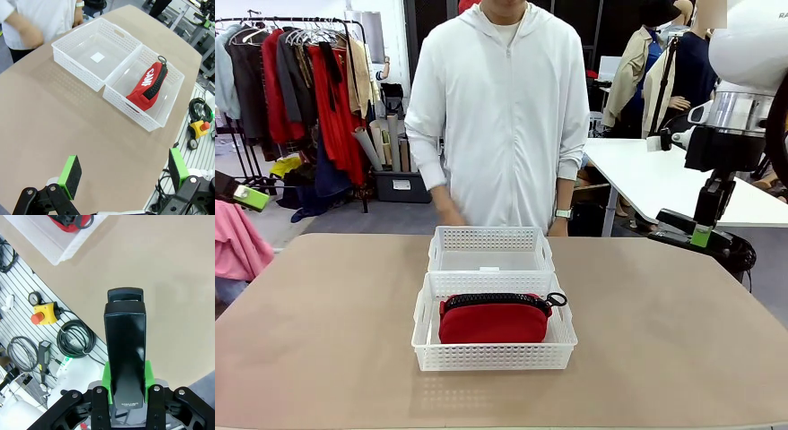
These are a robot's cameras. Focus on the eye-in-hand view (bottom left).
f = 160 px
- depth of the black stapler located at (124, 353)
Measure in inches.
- Maybe 4.2 inches.
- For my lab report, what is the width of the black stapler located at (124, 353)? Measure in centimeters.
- My estimate is 2.5 centimeters.
